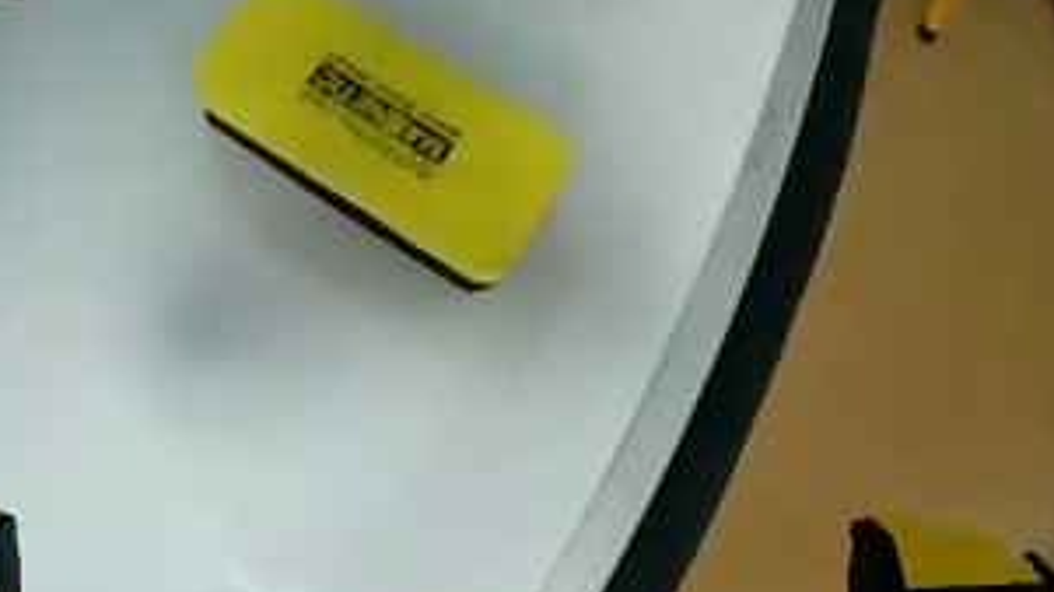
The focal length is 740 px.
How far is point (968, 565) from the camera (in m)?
0.066
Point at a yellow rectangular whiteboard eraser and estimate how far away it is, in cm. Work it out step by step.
Pixel: (435, 159)
Opposite edges: (223, 25), (540, 226)
Apparent size = √((540 − 223)² + (226 − 25)²) = 375 px
Real size ≈ 11.0 cm
Distance from the camera = focal length × real size ÷ apparent size = 740 × 11.0 ÷ 375 = 21.7 cm
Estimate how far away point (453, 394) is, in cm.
21.4
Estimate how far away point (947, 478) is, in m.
1.071
